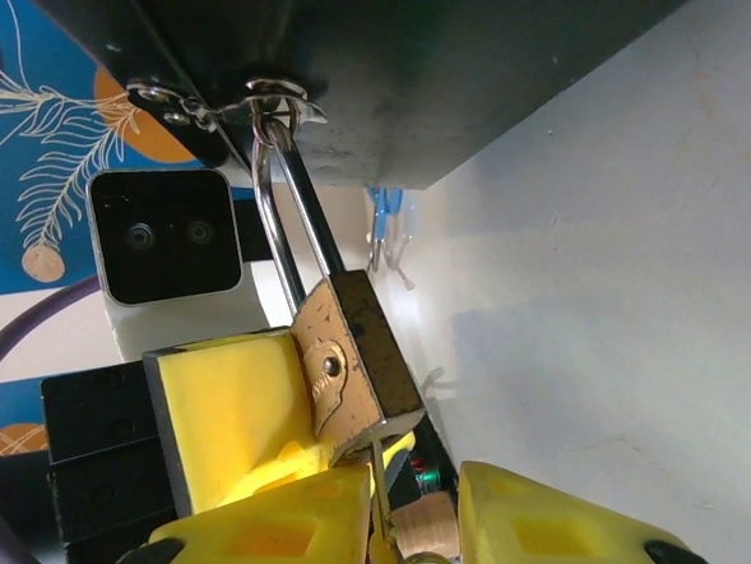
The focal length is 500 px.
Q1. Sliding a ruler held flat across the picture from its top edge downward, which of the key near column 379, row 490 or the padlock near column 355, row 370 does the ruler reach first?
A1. the padlock

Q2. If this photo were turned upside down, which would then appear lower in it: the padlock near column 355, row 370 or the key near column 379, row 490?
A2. the padlock

